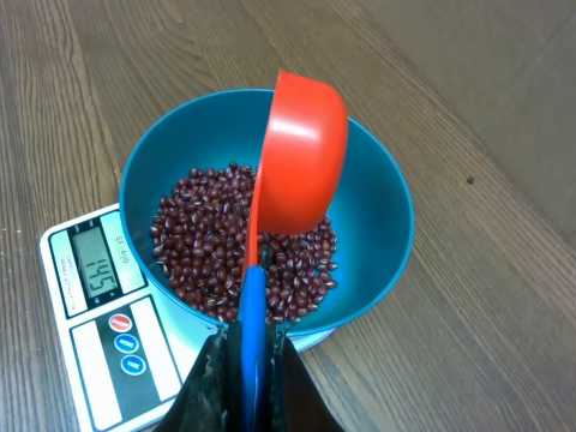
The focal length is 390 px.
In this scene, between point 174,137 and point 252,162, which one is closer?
point 174,137

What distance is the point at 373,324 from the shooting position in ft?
1.00

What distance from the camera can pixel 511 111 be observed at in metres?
0.41

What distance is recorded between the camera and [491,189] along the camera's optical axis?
410 millimetres

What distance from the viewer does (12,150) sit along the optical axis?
0.32 metres

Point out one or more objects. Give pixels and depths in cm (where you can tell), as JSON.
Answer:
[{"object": "red scoop", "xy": [301, 150]}, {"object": "bowl", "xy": [385, 228], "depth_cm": 25.2}]

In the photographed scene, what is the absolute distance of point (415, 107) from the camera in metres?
0.46

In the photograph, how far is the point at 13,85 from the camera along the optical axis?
0.36 meters

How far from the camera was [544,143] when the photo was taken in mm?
389

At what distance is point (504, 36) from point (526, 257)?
0.21 metres

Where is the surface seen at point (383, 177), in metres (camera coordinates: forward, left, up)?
(0.257, -0.061, 0.025)

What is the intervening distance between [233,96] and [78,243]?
15.3 cm

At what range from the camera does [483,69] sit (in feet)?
1.39

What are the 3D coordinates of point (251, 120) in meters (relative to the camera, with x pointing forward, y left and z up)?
(0.279, 0.027, 0.069)

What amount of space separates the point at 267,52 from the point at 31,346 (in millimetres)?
382

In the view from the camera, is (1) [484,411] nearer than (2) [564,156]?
Yes

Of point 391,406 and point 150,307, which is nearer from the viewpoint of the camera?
point 150,307

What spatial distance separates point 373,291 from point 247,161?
144 mm
